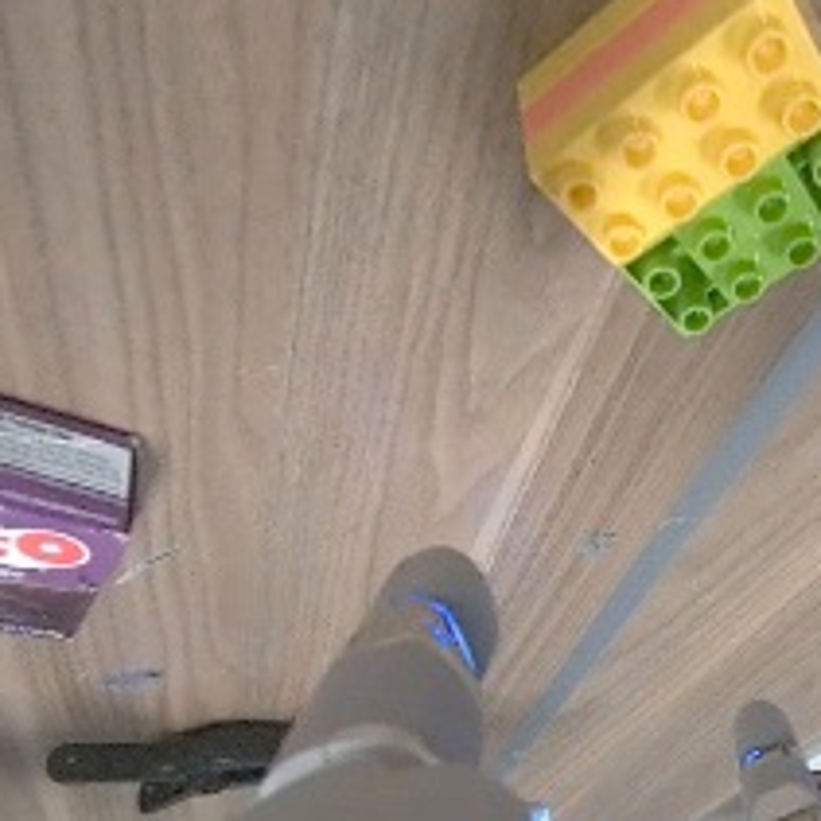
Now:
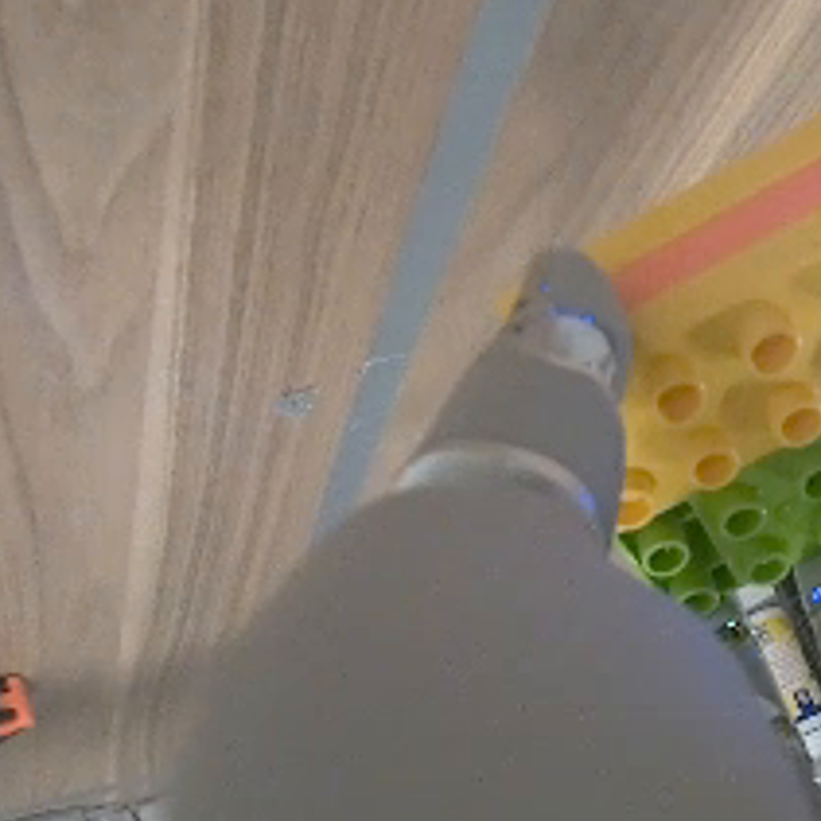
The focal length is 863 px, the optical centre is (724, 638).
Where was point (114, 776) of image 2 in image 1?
hidden
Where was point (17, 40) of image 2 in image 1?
[490, 261]
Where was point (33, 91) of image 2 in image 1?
[488, 296]
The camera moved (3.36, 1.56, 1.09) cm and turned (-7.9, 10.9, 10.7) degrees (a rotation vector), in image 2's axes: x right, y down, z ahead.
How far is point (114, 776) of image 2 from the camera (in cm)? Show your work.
Match in image 1: hidden, so can't triangulate
Depth by eye: about 58.9 cm
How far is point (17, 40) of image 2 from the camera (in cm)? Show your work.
Match in image 1: (490, 261)
Lens distortion: small, but non-square pixels can throw off triangulation
Depth by eye: about 19.6 cm
